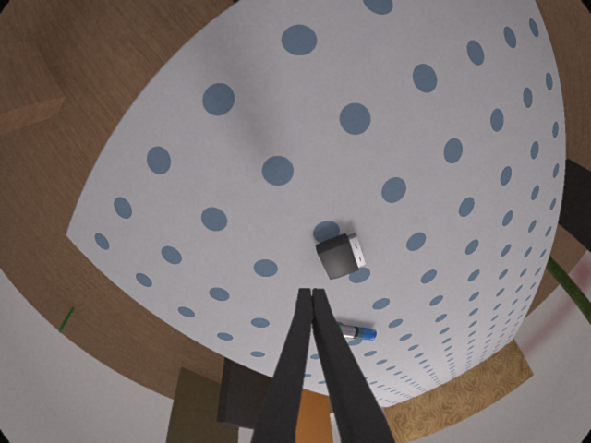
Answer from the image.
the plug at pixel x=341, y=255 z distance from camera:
6.1 in
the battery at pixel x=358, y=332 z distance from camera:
8.4 in
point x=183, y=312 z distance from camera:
8.0 in
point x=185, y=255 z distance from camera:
6.4 in
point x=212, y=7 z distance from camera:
19.7 in
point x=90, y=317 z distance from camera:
56.7 in
